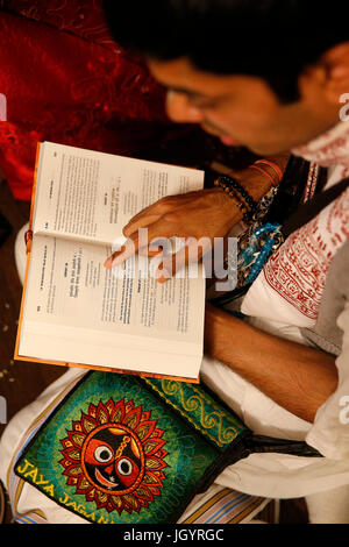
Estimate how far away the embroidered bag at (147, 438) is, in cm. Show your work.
Endpoints: (43, 424), (318, 455)
Actual span ≈ 26.8 cm
Apparent span = √((318 − 43)² + (455 − 424)²) = 277 px
Focal length ≈ 1380 px
Depth = focal length × actual span / apparent span = 1380 × 26.8 / 277 = 133.5 cm
